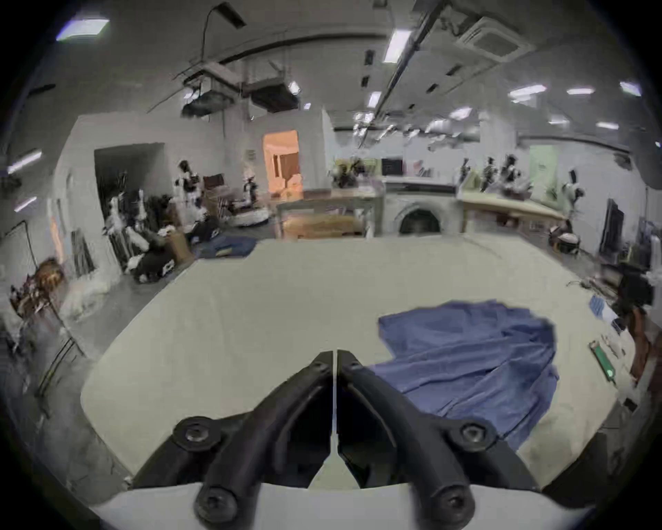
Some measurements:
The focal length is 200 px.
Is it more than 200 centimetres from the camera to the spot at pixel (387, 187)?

no

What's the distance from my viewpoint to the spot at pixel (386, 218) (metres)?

about 1.377 metres

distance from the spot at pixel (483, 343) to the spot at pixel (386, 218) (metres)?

about 1.170 metres

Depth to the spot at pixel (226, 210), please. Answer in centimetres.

about 389.9 centimetres

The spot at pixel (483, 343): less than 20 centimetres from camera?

no

